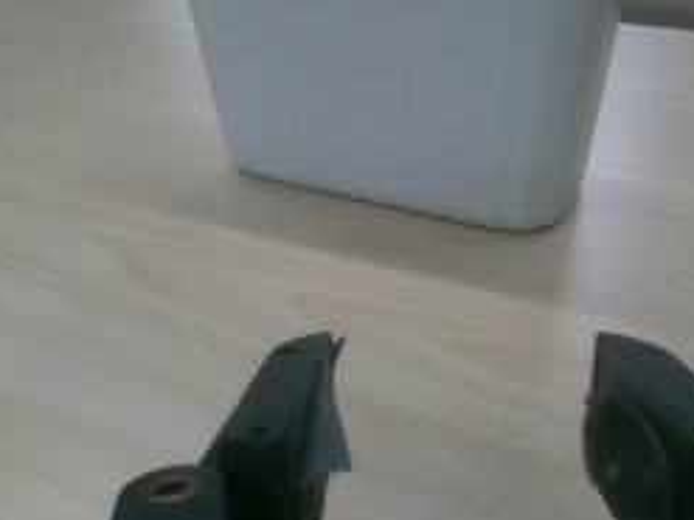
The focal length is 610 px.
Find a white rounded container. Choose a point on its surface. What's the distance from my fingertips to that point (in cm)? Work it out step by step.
Where the fingertips would meet: at (455, 372), depth ≈ 11.2 cm
White rounded container: at (408, 105), depth ≈ 20.2 cm
Forward = object depth - fingertip depth = 20.2 - 11.2 = 9.0 cm
Right of the fingertips ≈ -0.8 cm
Down from the fingertips ≈ -8.3 cm
Distance = √(forward² + right² + down²) = √(9.0² + (-0.8)² + (-8.3)²) = 12.3 cm
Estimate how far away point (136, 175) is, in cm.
25.6
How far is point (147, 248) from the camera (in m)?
0.217
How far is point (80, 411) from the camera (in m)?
0.162
